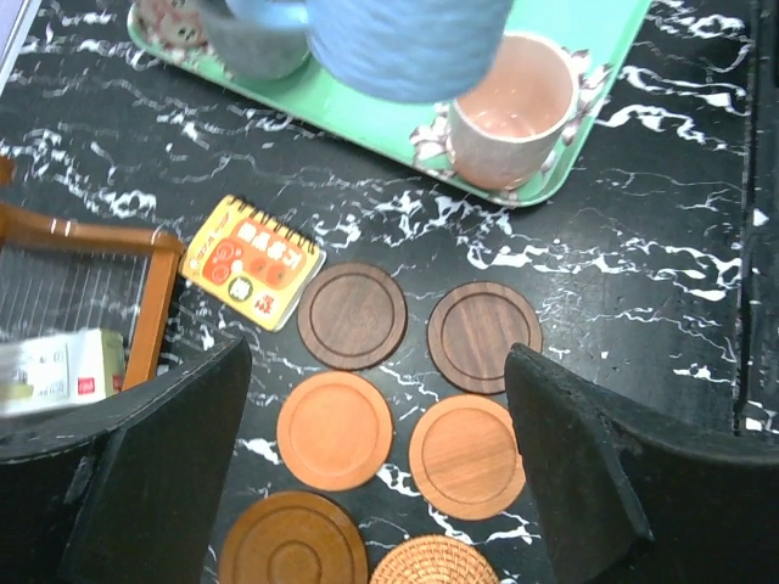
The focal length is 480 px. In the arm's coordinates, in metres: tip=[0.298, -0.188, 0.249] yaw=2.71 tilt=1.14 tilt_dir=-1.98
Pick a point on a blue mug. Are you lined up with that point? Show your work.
Blue mug: pixel (407, 51)
Where the gripper would land, going straight down: (396, 398)
Gap right in the picture ≈ 0.012 m
Gap up in the picture ≈ 0.136 m
Picture right, in the arm's axes = (cos(yaw), sin(yaw)) = (cos(2.71), sin(2.71)) = (-0.908, 0.418)
Picture up, in the arm's axes = (-sin(yaw), cos(yaw)) = (-0.418, -0.908)
Move = gap right · picture right + gap up · picture up = 0.012 · (-0.908, 0.418) + 0.136 · (-0.418, -0.908) = (-0.068, -0.118) m
Goal = tip + move = (0.298, -0.188) + (-0.068, -0.118) = (0.230, -0.306) m
Distance to move = √((-0.068)² + (-0.118)²) = 0.136 m
Lined up (within 0.02 m)? 0.136 ≥ 0.02, so no
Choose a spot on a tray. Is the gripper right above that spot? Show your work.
Tray: pixel (597, 31)
Where the gripper would land, going straight down: (396, 398)
Gap right in the picture ≈ 0.187 m
Gap up in the picture ≈ 0.327 m
Picture right, in the arm's axes = (cos(yaw), sin(yaw)) = (cos(2.71), sin(2.71)) = (-0.908, 0.418)
Picture up, in the arm's axes = (-sin(yaw), cos(yaw)) = (-0.418, -0.908)
Move = gap right · picture right + gap up · picture up = 0.187 · (-0.908, 0.418) + 0.327 · (-0.418, -0.908) = (-0.306, -0.219) m
Goal = tip + move = (0.298, -0.188) + (-0.306, -0.219) = (-0.008, -0.407) m
Distance to move = √((-0.306)² + (-0.219)²) = 0.376 m
Lined up (within 0.02 m)? 0.376 ≥ 0.02, so no
